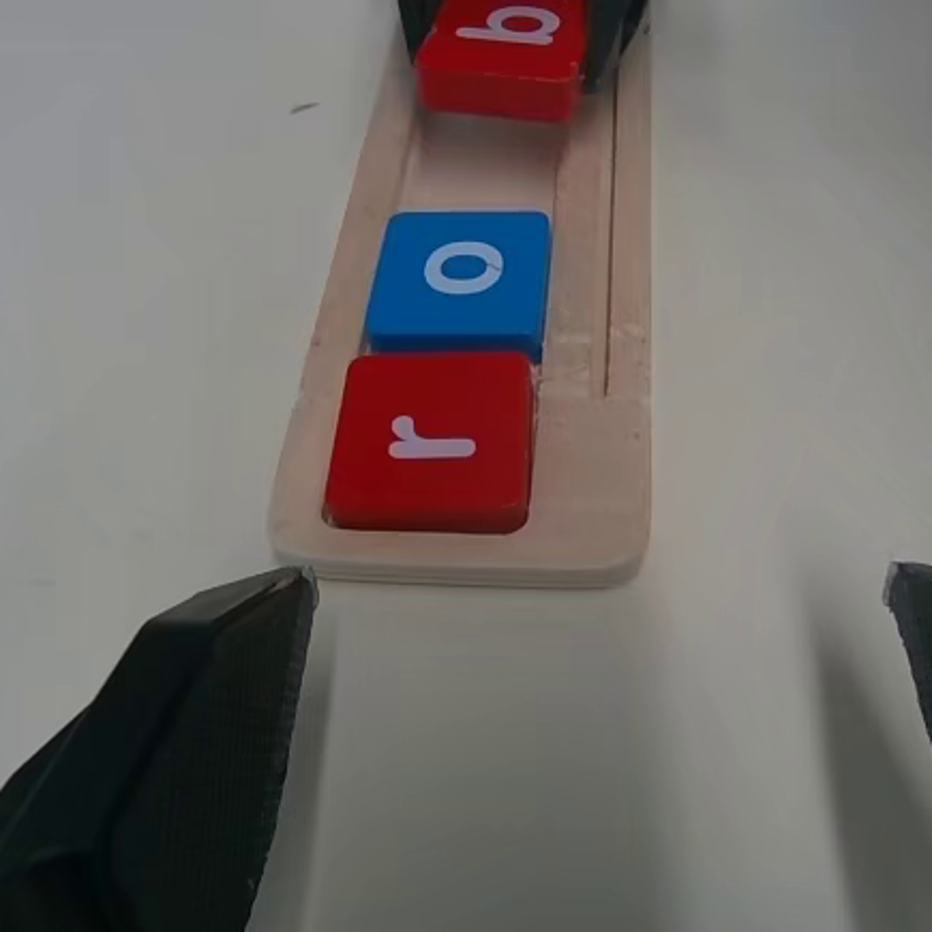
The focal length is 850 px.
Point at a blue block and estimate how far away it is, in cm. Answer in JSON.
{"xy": [461, 279], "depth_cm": 15.1}
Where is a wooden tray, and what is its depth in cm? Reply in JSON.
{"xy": [581, 172], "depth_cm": 17.1}
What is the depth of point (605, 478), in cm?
13.4
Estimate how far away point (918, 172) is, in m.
0.174
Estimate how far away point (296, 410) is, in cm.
14.5
